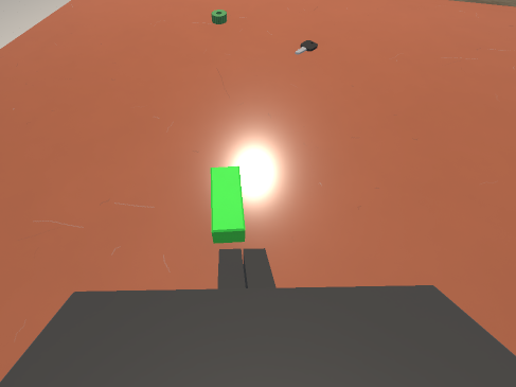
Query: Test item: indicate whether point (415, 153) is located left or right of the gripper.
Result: Right
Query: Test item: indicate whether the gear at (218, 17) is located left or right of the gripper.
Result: Left
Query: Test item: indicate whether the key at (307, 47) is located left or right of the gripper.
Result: Right
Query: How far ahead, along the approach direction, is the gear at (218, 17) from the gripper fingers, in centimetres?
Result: 37.7 cm
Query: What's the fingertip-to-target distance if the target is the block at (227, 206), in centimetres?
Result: 10.1 cm
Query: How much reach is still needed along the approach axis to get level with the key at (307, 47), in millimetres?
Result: 316 mm
